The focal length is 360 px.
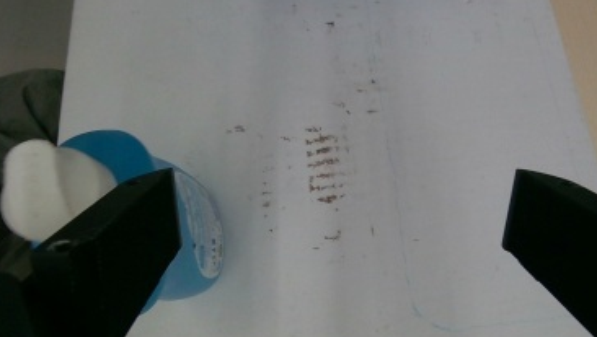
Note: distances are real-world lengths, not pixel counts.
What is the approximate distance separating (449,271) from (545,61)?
244 mm

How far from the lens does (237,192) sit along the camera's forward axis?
1.035 ft

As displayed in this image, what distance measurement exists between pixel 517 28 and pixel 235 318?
0.401 metres

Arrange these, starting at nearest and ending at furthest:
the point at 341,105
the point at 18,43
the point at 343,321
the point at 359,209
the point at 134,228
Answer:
the point at 134,228
the point at 343,321
the point at 359,209
the point at 341,105
the point at 18,43

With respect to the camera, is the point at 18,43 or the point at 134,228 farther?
the point at 18,43

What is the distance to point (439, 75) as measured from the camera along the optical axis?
35.0 centimetres

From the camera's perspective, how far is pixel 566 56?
37.5 cm

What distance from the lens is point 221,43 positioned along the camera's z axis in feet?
1.152

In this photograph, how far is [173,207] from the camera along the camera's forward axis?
9.1 centimetres

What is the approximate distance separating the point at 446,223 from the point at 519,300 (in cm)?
8.8

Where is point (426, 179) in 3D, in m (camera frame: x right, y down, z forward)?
(0.118, 0.010, 0.323)

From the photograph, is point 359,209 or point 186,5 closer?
point 359,209

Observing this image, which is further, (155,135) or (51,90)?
(51,90)

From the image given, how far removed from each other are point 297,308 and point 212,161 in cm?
14.6

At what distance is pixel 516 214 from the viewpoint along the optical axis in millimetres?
92

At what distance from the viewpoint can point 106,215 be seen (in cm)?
6.9

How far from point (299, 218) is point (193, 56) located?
18.9 centimetres

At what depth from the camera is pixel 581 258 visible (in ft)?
0.238

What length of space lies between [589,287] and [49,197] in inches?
5.82

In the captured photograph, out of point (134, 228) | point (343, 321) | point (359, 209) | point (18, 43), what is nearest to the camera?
point (134, 228)

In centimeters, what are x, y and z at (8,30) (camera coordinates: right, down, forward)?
(-87.2, -41.9, 107.7)

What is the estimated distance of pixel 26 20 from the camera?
1.086 m

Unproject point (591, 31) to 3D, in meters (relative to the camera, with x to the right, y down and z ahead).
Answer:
(0.331, -0.155, 0.387)
